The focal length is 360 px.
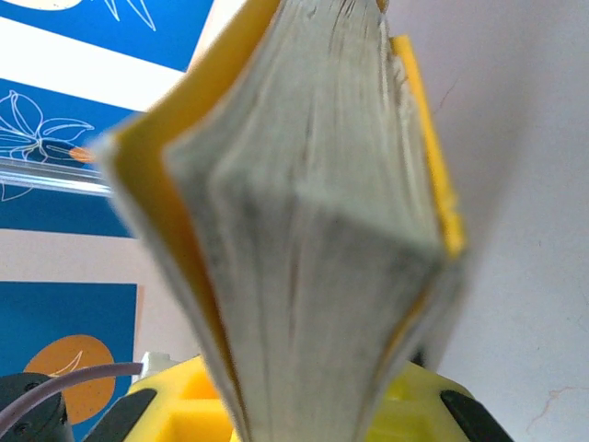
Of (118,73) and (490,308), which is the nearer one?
(490,308)

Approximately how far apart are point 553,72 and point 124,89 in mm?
602

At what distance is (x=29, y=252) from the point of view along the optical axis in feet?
2.402

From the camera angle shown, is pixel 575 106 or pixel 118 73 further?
pixel 118 73

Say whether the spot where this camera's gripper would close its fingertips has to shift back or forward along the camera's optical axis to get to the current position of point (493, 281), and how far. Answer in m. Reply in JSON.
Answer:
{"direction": "forward", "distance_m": 0.143}

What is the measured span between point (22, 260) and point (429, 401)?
2.863 ft

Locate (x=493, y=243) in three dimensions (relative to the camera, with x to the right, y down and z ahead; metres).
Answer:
(0.136, 0.016, 0.240)

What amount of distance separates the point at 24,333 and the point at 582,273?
846 mm

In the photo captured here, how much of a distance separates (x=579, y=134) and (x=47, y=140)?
0.826m

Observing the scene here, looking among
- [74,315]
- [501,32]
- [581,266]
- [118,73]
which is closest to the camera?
[581,266]

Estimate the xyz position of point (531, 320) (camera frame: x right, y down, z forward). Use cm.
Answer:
(14.4, 6.1, 21.4)

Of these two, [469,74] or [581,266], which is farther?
[469,74]

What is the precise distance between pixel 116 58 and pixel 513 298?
0.596 metres

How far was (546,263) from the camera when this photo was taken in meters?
0.211

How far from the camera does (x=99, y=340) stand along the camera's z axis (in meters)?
0.732

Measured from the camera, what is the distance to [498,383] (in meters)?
0.228

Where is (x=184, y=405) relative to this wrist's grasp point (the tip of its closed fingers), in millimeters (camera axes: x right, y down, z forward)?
(-19, -3, -35)

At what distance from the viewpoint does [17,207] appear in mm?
751

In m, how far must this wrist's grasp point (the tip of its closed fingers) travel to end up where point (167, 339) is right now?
0.785

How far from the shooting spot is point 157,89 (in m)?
0.613

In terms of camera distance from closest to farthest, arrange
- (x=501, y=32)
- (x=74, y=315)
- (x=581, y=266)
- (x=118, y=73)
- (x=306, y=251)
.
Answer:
(x=306, y=251) → (x=581, y=266) → (x=501, y=32) → (x=118, y=73) → (x=74, y=315)

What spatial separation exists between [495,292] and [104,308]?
757mm

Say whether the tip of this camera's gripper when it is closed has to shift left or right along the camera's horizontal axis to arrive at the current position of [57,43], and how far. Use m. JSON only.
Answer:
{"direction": "left", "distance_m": 0.337}

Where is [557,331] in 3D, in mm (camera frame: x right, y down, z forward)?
(151, 63, 202)

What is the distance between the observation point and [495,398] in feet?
0.747

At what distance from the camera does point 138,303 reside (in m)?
0.792

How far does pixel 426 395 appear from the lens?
62mm
